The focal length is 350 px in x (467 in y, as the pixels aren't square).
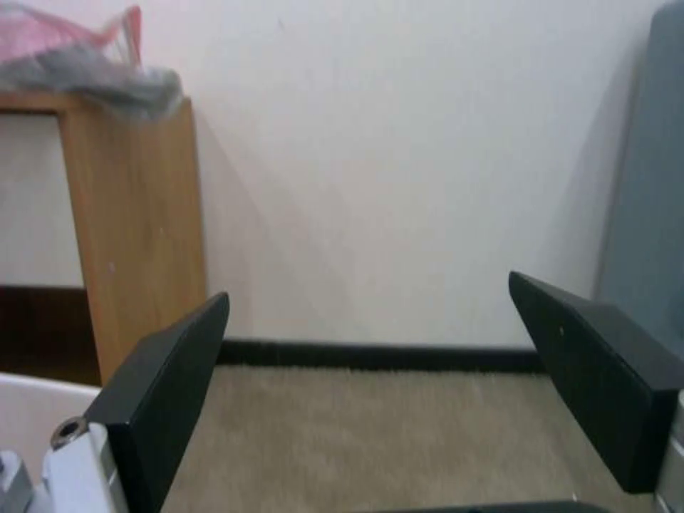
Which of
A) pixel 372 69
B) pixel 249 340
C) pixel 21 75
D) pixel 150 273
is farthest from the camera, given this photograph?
pixel 249 340

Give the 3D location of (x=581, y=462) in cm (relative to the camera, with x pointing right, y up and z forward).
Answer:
(44.8, -28.7, 64.1)

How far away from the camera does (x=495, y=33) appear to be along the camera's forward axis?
64.6cm

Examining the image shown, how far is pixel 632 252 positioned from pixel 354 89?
21.76 inches

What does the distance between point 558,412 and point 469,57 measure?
0.583m

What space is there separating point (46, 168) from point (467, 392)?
0.789m

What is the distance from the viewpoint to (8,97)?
1.140 feet

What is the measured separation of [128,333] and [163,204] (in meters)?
0.170

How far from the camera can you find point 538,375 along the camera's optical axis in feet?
2.690

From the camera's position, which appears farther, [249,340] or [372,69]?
[249,340]

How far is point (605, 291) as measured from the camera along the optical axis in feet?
2.224

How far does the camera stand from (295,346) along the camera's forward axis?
81.2 cm

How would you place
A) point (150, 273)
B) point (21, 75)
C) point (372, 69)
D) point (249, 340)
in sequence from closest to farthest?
point (21, 75) → point (150, 273) → point (372, 69) → point (249, 340)

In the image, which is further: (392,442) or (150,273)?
(392,442)

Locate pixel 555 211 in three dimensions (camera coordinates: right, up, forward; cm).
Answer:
(44.6, 7.3, 72.1)

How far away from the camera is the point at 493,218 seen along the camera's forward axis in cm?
72.8

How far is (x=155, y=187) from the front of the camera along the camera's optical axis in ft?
1.777

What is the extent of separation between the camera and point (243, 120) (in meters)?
0.695

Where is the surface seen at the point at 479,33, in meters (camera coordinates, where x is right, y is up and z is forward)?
(0.258, 0.318, 0.647)

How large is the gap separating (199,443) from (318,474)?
0.239 metres

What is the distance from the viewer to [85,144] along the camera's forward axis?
0.387 metres

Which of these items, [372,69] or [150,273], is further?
[372,69]

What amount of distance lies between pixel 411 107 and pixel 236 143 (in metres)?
0.357
